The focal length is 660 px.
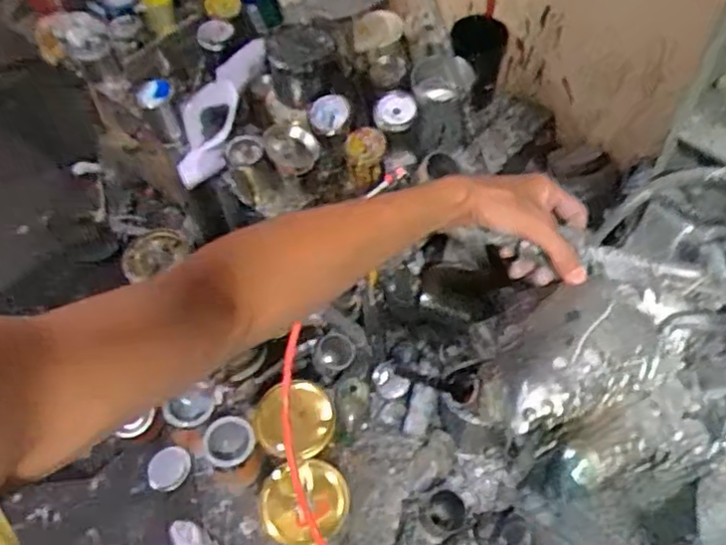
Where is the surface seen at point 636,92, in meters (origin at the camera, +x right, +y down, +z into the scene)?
(0.461, -0.302, 1.103)

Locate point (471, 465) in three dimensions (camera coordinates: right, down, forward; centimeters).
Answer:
(24.5, 43.5, 147.4)

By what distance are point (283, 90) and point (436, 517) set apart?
0.90 m

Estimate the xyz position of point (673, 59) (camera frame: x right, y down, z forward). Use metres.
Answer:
(0.491, -0.337, 1.035)

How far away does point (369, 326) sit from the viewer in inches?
56.62

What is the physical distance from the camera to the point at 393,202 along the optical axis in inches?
21.11

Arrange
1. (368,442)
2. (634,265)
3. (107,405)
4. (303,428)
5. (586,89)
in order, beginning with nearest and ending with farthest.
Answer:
(107,405) → (634,265) → (586,89) → (303,428) → (368,442)

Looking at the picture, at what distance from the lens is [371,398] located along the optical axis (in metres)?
1.50

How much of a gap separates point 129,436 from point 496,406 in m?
1.14

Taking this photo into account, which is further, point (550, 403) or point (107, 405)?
point (550, 403)

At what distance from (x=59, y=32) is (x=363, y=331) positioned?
893 millimetres

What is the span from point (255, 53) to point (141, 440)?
0.91 metres

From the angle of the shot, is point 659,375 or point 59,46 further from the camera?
point 59,46

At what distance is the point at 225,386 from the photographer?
1583 mm

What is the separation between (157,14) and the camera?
1.39 meters

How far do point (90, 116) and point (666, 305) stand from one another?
1738 mm

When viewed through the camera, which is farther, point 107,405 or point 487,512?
point 487,512

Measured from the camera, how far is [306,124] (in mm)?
1169

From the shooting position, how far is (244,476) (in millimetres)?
1452

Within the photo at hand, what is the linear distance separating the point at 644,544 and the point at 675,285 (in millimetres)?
751

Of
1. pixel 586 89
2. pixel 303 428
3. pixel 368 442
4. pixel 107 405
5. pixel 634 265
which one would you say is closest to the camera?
pixel 107 405

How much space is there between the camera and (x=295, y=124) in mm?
1159

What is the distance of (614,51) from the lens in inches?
43.11
